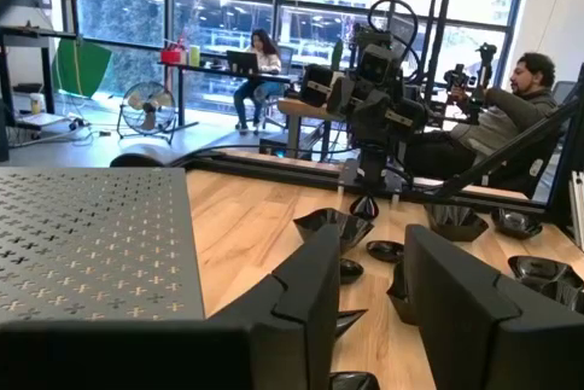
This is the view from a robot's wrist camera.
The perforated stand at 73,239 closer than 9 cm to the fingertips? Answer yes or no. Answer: no
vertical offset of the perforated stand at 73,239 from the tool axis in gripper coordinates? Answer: 5.4 cm down
